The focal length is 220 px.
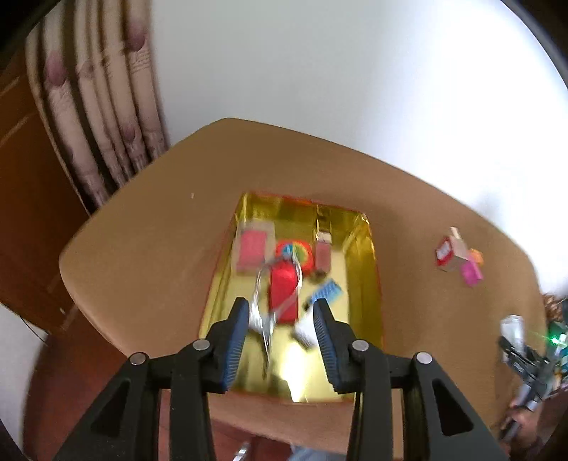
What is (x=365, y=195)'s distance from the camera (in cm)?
39.6

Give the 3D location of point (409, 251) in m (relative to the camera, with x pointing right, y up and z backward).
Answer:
(0.217, -0.015, -0.322)

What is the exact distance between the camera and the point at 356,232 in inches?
11.81

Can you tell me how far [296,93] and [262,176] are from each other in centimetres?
27.6

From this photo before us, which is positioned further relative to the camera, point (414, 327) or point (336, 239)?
point (336, 239)

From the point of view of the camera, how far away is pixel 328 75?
39.7cm

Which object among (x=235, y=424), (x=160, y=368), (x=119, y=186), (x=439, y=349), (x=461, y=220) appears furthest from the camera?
(x=119, y=186)

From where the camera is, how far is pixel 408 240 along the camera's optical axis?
1.106 ft

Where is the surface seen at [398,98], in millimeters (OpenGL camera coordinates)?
(275, 334, -369)

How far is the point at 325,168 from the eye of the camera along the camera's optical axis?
0.436 metres

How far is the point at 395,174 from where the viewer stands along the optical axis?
0.465 meters

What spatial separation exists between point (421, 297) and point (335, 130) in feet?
1.469

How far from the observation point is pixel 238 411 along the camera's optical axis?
17.6 centimetres

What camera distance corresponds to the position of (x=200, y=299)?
9.80 inches

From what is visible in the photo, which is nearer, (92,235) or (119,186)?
(92,235)

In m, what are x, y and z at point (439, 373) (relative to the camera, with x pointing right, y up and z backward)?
(0.058, -0.047, -0.052)

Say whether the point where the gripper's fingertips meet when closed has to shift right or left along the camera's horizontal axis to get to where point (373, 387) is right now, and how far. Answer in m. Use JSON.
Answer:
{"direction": "right", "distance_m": 0.029}

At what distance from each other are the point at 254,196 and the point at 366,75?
40.1cm

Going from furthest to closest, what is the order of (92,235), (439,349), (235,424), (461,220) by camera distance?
(461,220) > (92,235) > (439,349) > (235,424)

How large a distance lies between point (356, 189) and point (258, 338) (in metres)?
0.328

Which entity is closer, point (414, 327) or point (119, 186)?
point (414, 327)

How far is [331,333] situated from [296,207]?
0.794 ft

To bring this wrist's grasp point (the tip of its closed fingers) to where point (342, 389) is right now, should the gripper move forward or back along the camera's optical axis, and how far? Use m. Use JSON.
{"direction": "back", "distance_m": 0.067}

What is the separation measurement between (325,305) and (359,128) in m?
0.519

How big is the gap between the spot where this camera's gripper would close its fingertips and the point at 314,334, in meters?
0.095

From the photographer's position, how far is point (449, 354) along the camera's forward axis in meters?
0.217

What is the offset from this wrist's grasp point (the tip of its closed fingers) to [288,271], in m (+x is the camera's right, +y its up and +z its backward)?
(0.009, 0.004, -0.103)
